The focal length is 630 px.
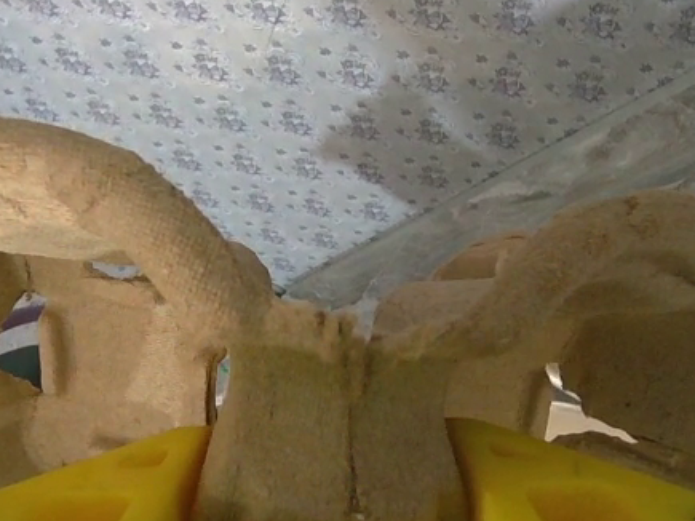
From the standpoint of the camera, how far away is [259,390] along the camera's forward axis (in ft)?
0.246

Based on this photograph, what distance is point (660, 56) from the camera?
652 millimetres

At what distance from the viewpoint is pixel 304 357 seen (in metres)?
0.075

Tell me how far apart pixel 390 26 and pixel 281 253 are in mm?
490

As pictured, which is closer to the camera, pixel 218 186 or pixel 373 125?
pixel 373 125

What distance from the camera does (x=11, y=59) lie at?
0.742 metres

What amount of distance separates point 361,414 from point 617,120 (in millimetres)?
705

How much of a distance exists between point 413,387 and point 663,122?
664mm

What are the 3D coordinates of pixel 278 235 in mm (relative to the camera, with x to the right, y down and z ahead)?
(-112, -41, 1012)

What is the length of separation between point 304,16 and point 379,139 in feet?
0.660

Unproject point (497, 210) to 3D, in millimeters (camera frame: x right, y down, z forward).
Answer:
(185, -63, 778)

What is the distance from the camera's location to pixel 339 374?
0.246 ft

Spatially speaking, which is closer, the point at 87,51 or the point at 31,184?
the point at 31,184

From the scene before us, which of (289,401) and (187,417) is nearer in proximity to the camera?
(289,401)

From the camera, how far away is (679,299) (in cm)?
10.0

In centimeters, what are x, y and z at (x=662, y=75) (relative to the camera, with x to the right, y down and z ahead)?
(34.1, -20.0, 67.3)

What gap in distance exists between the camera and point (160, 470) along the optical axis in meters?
0.077

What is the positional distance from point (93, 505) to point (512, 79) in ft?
2.299

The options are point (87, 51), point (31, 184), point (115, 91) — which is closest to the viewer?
point (31, 184)

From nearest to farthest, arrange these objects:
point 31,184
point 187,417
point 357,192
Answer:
1. point 31,184
2. point 187,417
3. point 357,192

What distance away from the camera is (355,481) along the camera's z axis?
0.072m

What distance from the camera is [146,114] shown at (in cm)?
80.2

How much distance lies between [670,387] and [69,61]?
78.2 cm
